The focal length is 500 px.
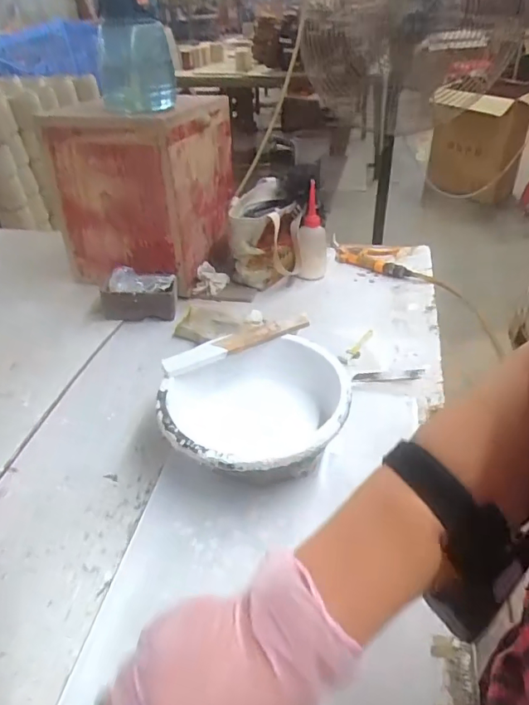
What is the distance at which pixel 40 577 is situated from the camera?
0.494 meters

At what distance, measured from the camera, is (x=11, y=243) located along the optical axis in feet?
3.809

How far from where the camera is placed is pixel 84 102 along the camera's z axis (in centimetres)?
223.9

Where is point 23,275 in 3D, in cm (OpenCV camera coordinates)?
(-49.1, -15.6, 101.6)

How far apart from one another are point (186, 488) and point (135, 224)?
0.476m

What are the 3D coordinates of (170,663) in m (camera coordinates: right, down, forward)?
(-0.048, 0.160, 0.257)

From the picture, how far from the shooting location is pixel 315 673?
0.244 metres

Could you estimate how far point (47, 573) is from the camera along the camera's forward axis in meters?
0.499

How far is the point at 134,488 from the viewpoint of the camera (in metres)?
0.578

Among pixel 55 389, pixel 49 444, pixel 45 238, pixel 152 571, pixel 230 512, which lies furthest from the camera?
pixel 45 238

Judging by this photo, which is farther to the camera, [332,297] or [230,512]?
[332,297]

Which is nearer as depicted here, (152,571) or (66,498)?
(152,571)

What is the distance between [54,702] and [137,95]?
32.01 inches

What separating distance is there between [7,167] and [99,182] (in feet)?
5.320

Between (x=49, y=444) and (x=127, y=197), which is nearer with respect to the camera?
(x=49, y=444)

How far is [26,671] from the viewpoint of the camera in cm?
43.4

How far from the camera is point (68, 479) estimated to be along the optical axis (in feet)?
1.953

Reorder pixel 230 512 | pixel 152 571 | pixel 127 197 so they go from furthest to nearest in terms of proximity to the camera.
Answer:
pixel 127 197 > pixel 230 512 > pixel 152 571

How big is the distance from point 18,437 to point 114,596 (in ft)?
0.846

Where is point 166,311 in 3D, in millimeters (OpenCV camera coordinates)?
(-170, -71, 860)

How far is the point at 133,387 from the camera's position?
2.403ft

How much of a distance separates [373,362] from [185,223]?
398 mm

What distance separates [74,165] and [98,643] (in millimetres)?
693
